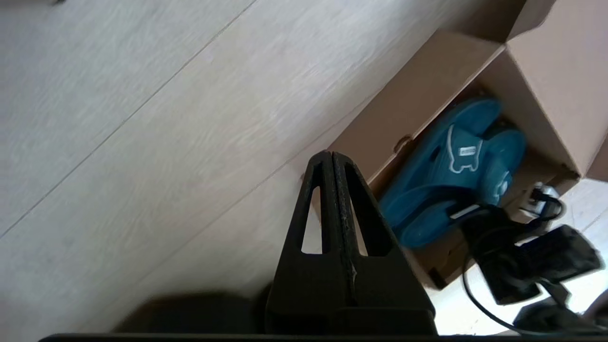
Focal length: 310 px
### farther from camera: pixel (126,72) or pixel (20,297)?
pixel (20,297)

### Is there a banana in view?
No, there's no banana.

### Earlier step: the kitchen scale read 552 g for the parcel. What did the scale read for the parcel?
552 g

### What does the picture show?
A black gripper is over a pale surface beside an open cardboard box holding blue footwear, with a black device and cable at the right.

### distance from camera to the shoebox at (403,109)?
approx. 406 mm

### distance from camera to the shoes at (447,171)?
approx. 468 mm

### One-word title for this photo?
Footwear

